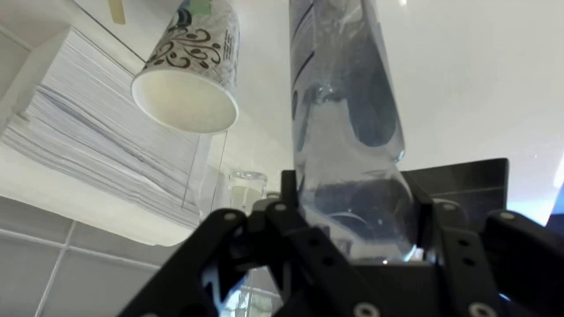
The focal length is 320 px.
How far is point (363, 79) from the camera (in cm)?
16.3
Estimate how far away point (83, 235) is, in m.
0.428
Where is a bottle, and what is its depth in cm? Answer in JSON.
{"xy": [353, 192], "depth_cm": 14.7}
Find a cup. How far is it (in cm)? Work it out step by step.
Location: (185, 82)
Endpoints: (145, 65), (236, 67)
Apparent span = √((236 - 145)² + (67 - 65)²) = 91 px
Physical span ≈ 7.4 cm
Depth = focal length × physical span / apparent span = 320 × 7.4 / 91 = 26.0 cm
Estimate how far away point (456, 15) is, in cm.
30.3
